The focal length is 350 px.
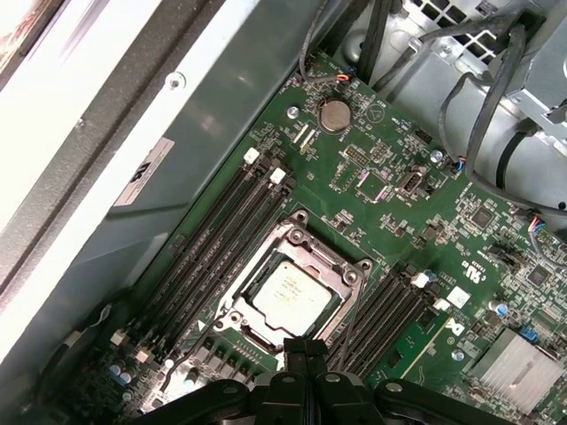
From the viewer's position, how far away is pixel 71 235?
0.297ft

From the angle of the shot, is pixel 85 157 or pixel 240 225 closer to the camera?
pixel 85 157

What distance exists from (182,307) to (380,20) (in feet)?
0.785

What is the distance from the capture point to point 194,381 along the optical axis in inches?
9.58

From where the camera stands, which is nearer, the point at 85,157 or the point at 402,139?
the point at 85,157

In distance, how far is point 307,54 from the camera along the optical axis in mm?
228

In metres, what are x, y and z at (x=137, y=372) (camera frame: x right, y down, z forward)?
(-0.104, 0.111, 0.248)

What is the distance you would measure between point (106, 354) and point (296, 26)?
247 millimetres

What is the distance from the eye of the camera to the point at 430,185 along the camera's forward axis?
0.781ft

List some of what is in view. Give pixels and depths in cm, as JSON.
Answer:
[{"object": "cpu cover", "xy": [312, 257], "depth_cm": 23.5}]

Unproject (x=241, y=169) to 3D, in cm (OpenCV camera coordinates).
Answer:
(-2.8, -3.2, 23.3)

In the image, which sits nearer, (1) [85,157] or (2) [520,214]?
(1) [85,157]

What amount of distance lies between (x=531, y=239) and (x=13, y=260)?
268 millimetres

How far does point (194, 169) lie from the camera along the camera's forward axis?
0.189 meters

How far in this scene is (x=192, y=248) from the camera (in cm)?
24.0

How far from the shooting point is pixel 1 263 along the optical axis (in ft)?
0.295

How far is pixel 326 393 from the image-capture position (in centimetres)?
9.9

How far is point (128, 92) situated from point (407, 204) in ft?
0.649
